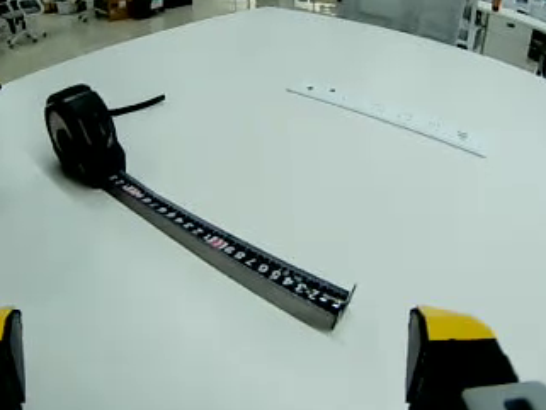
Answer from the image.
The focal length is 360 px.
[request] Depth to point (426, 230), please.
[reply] 0.299 m
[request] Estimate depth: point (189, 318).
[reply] 0.222 m
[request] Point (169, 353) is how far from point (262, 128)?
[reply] 0.284 m
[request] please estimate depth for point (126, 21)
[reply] 3.870 m
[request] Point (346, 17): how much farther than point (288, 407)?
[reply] 0.988 m
